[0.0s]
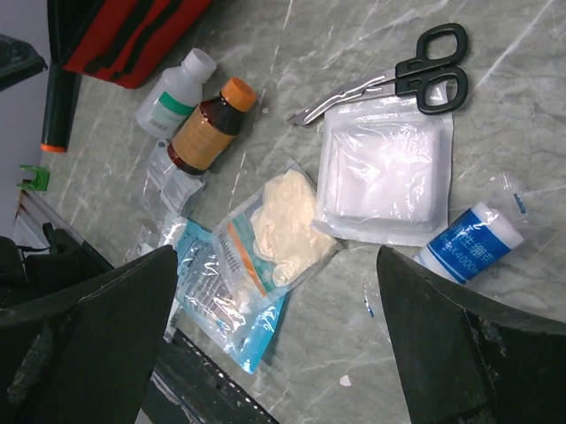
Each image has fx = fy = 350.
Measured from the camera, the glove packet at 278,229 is 30.3 cm away.
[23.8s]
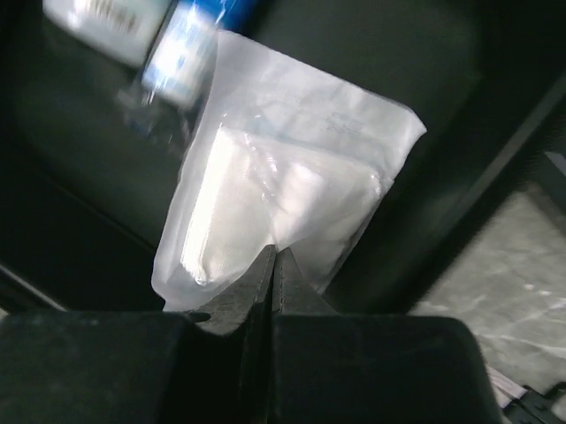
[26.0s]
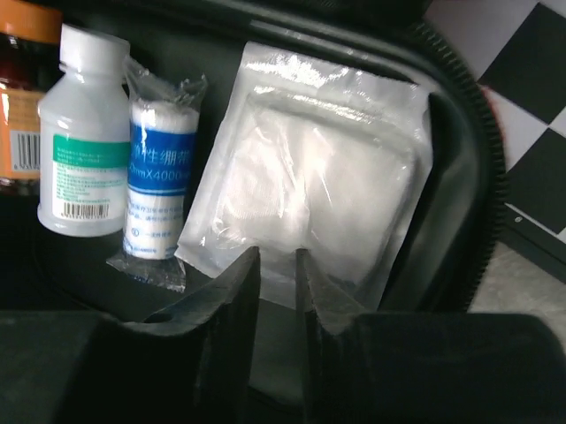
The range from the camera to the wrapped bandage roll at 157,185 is 16.5 cm.
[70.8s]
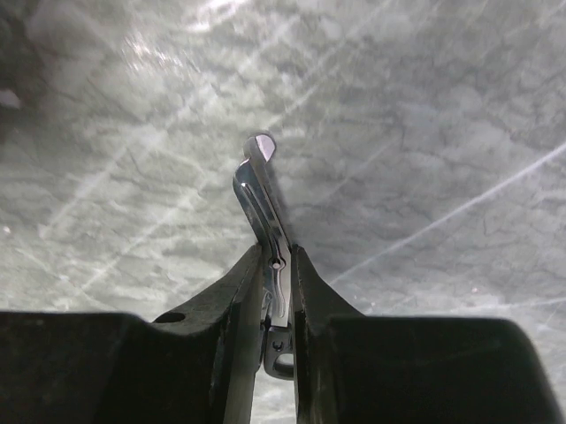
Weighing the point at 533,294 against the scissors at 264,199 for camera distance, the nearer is the scissors at 264,199.
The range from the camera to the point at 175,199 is 13.5 cm.
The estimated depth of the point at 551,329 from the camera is 18.0 cm.
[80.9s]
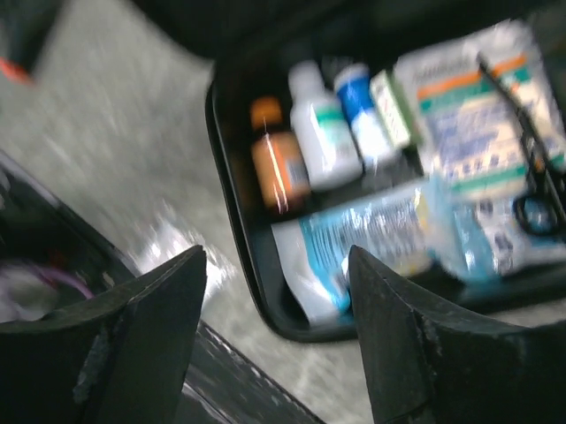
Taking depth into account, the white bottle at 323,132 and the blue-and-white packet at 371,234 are 8.9 cm apart.
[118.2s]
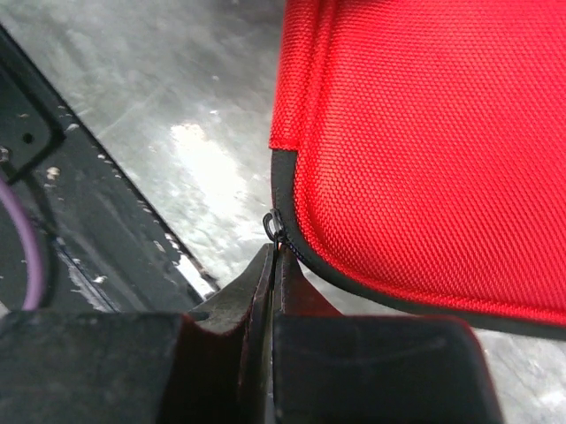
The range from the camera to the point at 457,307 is 12.2 cm.
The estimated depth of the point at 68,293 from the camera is 22.3 cm.
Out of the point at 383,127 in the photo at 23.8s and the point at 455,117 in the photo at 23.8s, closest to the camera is the point at 383,127 in the photo at 23.8s.
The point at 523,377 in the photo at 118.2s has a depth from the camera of 21.7 cm.
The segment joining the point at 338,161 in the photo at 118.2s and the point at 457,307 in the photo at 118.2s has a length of 6.7 cm.
